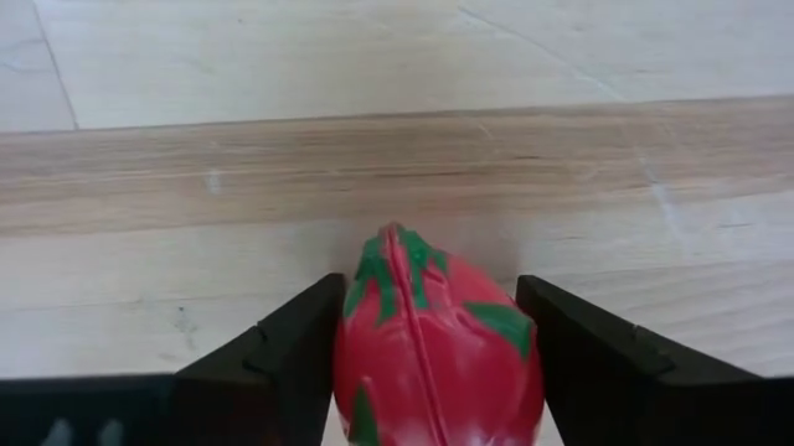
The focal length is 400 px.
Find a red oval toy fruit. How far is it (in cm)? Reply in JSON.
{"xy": [439, 379], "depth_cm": 6.9}
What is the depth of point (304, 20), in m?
0.084
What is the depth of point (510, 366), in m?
0.074
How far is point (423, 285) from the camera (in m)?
0.079
